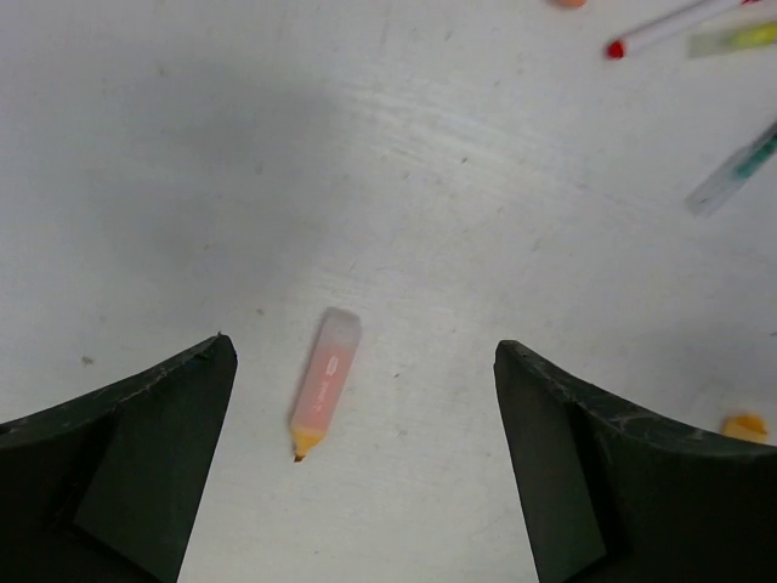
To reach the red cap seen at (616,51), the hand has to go right.
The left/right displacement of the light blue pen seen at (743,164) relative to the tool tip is 22.2 cm right.
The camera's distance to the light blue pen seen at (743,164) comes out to 28.2 cm.
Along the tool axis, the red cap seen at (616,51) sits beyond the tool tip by 17.9 cm.
